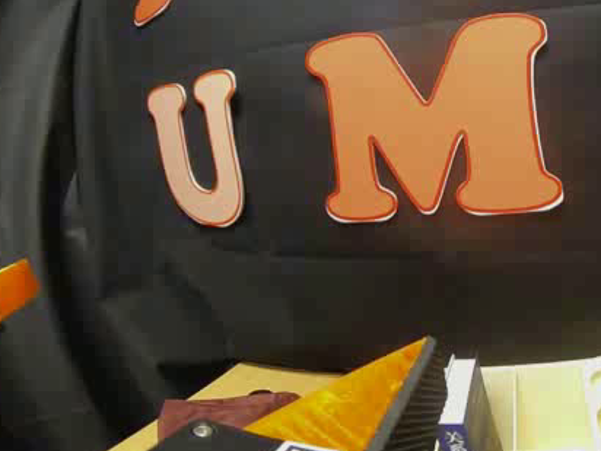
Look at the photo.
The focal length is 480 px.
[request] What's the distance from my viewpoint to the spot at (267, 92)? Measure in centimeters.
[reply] 76 centimeters
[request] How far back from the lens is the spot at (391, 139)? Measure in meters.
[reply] 0.67 meters
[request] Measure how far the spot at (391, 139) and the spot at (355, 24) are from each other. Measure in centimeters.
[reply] 21 centimeters
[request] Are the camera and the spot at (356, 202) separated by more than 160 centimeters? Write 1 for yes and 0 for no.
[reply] 0
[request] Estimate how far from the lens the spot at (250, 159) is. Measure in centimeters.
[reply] 82 centimeters
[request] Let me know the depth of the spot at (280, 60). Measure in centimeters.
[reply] 73 centimeters
